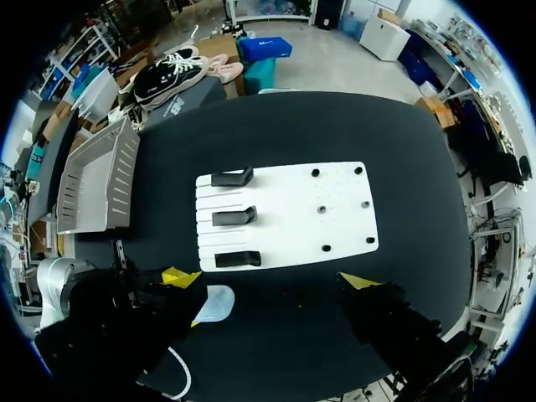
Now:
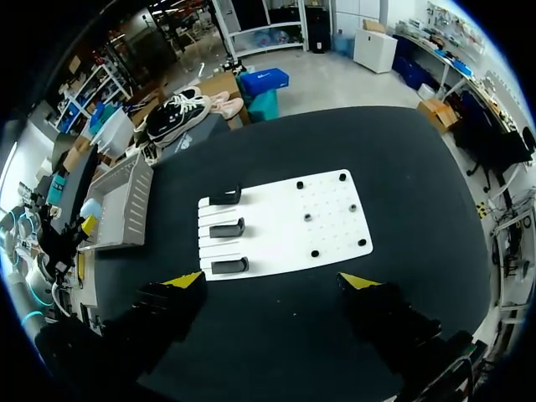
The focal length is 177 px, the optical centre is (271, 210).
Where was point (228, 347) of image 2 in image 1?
[230, 339]
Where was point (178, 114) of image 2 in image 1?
[172, 74]
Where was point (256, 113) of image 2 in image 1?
[252, 80]
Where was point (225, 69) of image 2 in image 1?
[224, 32]
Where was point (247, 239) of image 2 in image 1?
[255, 228]
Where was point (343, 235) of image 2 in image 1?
[354, 231]
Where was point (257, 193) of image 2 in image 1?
[267, 176]
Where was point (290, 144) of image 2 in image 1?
[304, 124]
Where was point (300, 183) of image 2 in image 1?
[316, 171]
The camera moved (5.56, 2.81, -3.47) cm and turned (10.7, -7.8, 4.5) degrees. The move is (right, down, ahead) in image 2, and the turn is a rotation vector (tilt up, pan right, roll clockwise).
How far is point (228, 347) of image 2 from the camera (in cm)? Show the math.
Match in image 1: (230, 339)
Lens distortion: too large to triangulate
Depth by eye ≈ 23.9 cm
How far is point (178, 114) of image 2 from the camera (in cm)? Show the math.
Match in image 1: (172, 74)
Lens distortion: too large to triangulate
Depth by eye ≈ 54.6 cm
